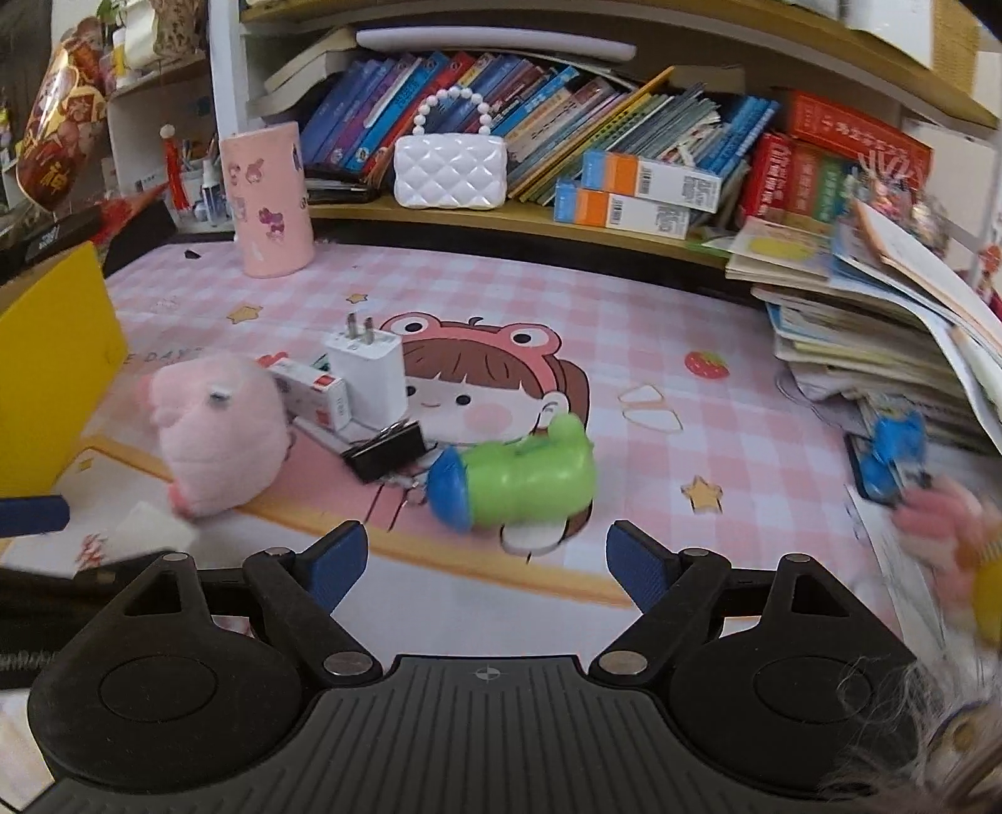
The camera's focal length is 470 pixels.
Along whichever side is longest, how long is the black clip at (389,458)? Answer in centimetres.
Approximately 4 centimetres.
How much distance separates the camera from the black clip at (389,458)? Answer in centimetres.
Roughly 25 centimetres.
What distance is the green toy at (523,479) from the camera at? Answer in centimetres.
About 20 centimetres from the camera.
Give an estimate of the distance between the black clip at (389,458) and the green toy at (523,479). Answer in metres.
Around 0.08 metres, point to point.
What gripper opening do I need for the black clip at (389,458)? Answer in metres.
It's about 0.02 metres across.
